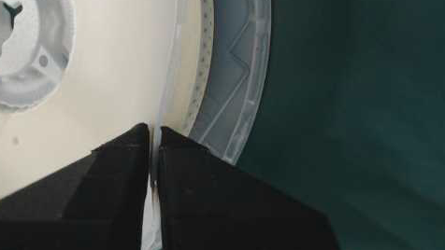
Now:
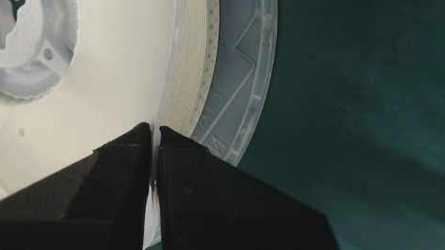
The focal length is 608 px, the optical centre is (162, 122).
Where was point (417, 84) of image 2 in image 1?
out of view
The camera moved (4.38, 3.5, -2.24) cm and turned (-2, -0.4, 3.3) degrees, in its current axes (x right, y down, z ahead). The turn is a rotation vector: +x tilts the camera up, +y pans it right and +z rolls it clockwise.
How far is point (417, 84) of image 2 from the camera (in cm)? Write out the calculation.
Same point in image 1: out of view, so can't triangulate
Depth ~ 14.6 cm
